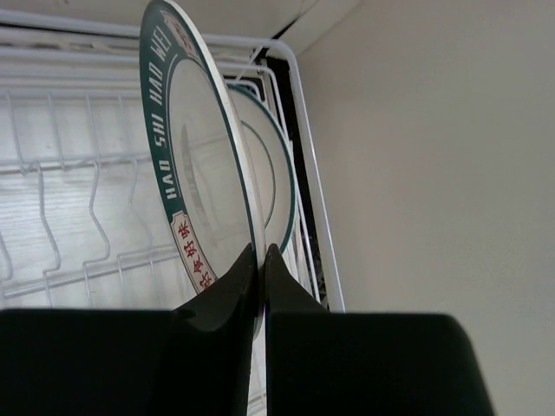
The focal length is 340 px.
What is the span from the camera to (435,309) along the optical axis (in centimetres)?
36.2

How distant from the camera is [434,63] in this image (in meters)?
0.320

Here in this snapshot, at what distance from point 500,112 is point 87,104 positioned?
38.7 centimetres

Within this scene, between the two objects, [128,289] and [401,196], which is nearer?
[128,289]

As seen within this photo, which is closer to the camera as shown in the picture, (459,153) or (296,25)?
(459,153)

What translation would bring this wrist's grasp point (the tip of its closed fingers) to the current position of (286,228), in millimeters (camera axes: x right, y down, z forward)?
(13, -5, 116)

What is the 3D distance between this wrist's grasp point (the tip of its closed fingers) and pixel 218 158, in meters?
0.079

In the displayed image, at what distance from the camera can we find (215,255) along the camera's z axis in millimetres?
227

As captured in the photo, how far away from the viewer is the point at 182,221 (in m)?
0.256

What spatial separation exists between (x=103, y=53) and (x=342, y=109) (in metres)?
0.278

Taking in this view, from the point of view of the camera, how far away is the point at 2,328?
0.032m

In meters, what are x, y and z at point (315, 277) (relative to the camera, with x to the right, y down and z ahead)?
(0.054, 0.093, 0.488)

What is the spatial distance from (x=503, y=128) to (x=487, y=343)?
199mm

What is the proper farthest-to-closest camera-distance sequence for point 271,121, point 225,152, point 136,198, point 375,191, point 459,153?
point 375,191
point 136,198
point 459,153
point 271,121
point 225,152

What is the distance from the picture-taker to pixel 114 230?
1.141 feet

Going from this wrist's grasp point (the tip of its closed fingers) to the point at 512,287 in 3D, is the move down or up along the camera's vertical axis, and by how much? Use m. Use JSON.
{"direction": "down", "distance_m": 0.048}

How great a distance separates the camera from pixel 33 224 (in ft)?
1.026

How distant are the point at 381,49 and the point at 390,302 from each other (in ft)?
0.958

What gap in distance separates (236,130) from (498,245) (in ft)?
0.920

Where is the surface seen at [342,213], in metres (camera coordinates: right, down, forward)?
(0.088, 0.001, 0.459)

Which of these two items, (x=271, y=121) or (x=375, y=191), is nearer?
(x=271, y=121)

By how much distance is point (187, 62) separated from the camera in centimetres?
17.7

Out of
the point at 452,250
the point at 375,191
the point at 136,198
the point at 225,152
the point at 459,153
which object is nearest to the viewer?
the point at 225,152

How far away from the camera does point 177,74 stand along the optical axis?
19.1 cm

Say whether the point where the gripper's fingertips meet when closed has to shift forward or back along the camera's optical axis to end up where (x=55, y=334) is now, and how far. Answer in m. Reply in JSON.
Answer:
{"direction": "back", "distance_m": 0.118}

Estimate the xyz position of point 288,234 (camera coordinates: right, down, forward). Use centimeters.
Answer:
(0.8, 1.6, 26.2)

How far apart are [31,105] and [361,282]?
416 mm
